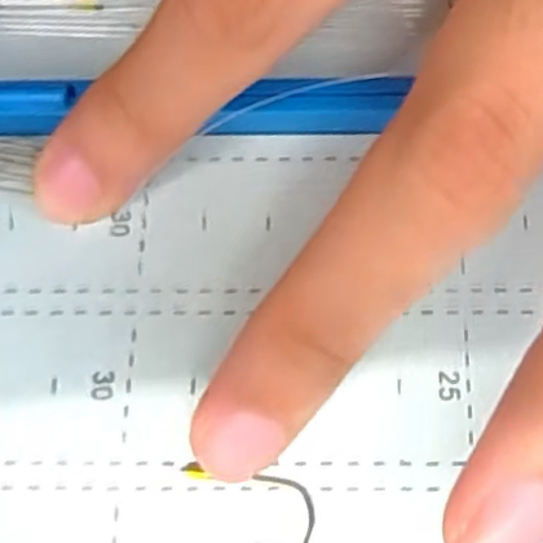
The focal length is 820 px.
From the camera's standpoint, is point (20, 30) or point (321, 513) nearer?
point (321, 513)

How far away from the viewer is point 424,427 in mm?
116

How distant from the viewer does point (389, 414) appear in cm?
11.8

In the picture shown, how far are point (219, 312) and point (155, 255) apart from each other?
1.4 centimetres

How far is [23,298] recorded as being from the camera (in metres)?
0.129

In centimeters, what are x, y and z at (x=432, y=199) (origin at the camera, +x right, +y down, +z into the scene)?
(1.8, -0.8, 9.0)

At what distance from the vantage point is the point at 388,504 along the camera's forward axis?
11.3 cm

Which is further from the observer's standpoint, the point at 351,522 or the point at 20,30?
the point at 20,30

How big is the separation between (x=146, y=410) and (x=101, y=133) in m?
0.040

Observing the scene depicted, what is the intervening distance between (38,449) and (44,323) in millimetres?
18

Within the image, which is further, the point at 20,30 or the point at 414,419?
the point at 20,30

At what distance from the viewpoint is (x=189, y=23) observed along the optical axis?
108 mm

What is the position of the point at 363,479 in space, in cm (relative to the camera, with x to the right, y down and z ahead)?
(1.3, 2.9, 11.5)

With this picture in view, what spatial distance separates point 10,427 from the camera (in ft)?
0.401

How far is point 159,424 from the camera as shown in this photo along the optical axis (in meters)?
0.120

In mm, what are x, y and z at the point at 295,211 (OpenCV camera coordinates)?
(4, -9, 128)

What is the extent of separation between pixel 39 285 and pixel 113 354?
17 mm

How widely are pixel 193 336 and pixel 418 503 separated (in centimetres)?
4.1

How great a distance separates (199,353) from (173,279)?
0.012 metres

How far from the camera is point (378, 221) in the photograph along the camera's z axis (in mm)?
93

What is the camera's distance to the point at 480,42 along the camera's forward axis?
8.9 centimetres
